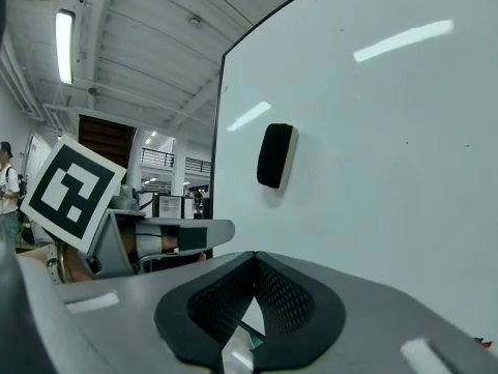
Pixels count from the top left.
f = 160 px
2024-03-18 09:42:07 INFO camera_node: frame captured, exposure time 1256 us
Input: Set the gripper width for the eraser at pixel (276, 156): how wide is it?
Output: around 59 mm
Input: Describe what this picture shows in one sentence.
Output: A gripper is held in front of a whiteboard with a black and white eraser on it, with a second gripper-like device bearing a square black and white marker on the left and a large indoor space behind.
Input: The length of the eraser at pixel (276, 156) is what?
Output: around 104 mm
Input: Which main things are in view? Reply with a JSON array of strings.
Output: ["whiteboard", "eraser", "gripper fingers", "black and white square marker", "ceiling light", "person in a cap"]
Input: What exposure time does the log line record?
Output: The log line records an exposure time of 1256 us.
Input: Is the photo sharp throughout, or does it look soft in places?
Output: It looks somewhat soft, with the background rather blurry.
